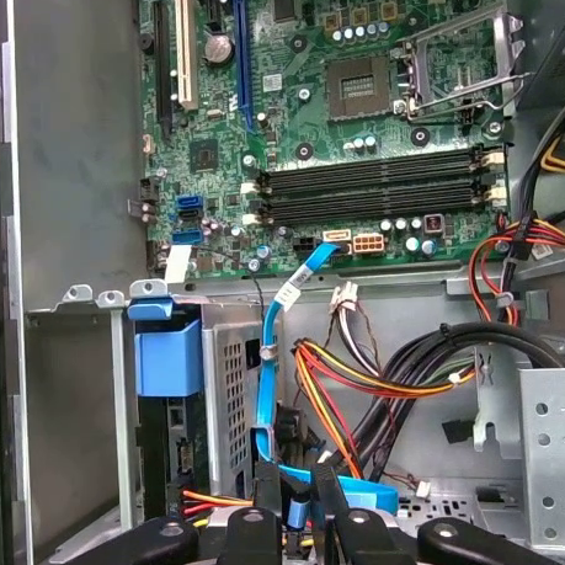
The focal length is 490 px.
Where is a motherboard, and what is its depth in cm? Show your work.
Position in the image: (312, 120)
Endpoints: (144, 136), (501, 136)
Size in pixels = 501 − 144 = 357 px
True size ≈ 24.0 cm
Depth = focal length × true size / size in pixels = 490 × 24.0 / 357 = 32.9 cm
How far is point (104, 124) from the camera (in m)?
0.317
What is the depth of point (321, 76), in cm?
32.6
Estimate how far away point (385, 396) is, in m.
0.268
